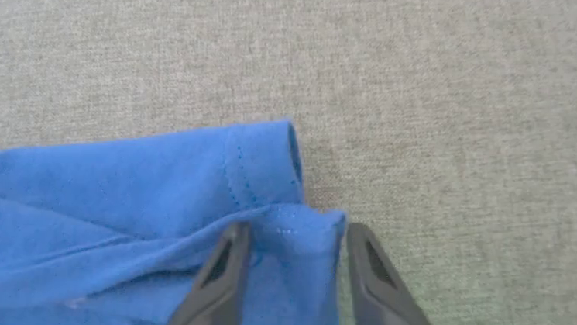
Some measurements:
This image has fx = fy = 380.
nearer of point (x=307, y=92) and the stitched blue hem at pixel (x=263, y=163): stitched blue hem at pixel (x=263, y=163)
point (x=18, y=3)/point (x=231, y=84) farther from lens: point (x=18, y=3)
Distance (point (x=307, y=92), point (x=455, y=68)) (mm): 51
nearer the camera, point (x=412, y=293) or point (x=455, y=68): point (x=412, y=293)
